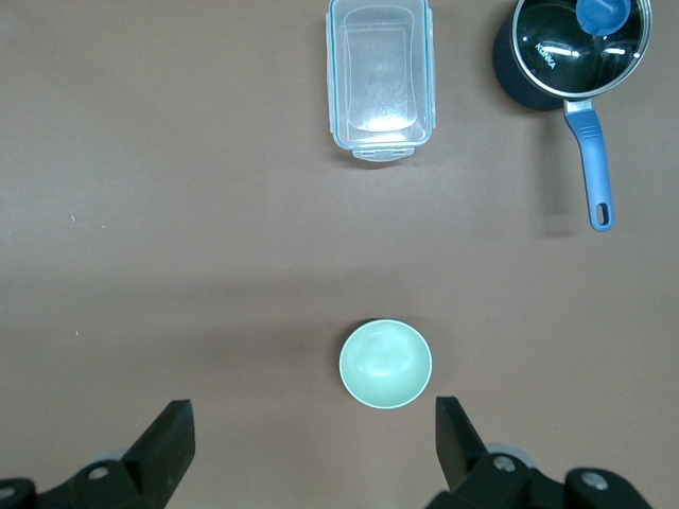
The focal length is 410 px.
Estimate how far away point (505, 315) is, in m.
0.636
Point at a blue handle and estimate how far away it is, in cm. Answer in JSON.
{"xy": [584, 121], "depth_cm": 52.6}
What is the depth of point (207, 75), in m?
0.610
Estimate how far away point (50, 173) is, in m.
0.629
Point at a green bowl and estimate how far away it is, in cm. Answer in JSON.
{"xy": [385, 357], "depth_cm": 63.8}
